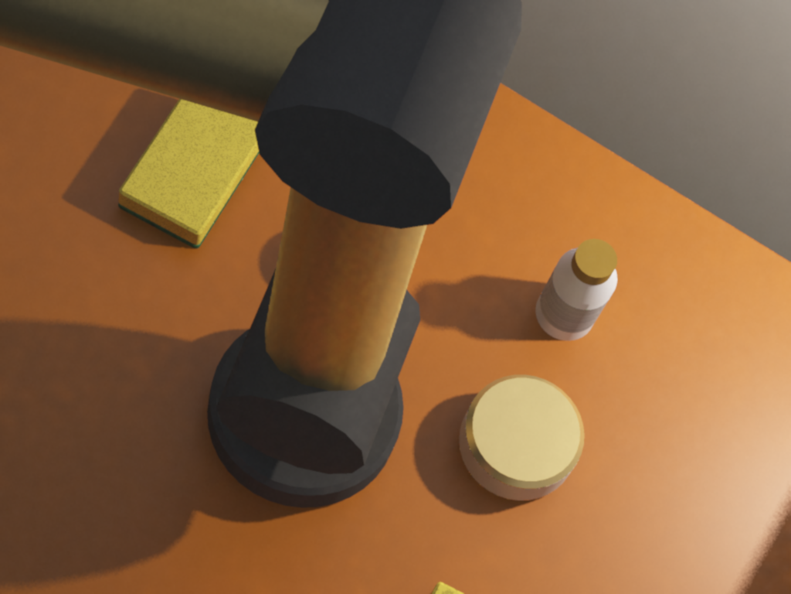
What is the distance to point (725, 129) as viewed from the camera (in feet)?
6.195

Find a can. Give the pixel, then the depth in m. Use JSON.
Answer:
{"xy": [521, 437], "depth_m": 1.449}

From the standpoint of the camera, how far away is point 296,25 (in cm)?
100.8

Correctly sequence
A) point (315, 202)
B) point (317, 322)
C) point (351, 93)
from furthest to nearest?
point (317, 322)
point (315, 202)
point (351, 93)

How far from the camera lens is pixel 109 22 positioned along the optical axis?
1.036 meters

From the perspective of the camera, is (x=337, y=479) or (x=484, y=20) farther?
(x=337, y=479)

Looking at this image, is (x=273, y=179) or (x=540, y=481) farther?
(x=273, y=179)

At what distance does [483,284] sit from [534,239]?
0.185 ft

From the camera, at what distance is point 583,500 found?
1.475 metres

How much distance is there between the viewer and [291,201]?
3.771 feet

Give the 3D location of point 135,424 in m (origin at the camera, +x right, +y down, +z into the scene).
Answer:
(-0.181, 0.089, 1.446)

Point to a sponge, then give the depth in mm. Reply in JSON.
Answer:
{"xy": [190, 171], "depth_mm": 1502}

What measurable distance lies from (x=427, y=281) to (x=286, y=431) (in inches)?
8.95

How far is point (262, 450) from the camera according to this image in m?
1.389

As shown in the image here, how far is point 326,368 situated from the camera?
50.37 inches

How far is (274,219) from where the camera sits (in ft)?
5.008

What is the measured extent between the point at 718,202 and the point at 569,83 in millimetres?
184

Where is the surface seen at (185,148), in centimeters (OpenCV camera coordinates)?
(-15.3, -10.8, 150.8)

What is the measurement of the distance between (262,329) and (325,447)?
3.43 inches
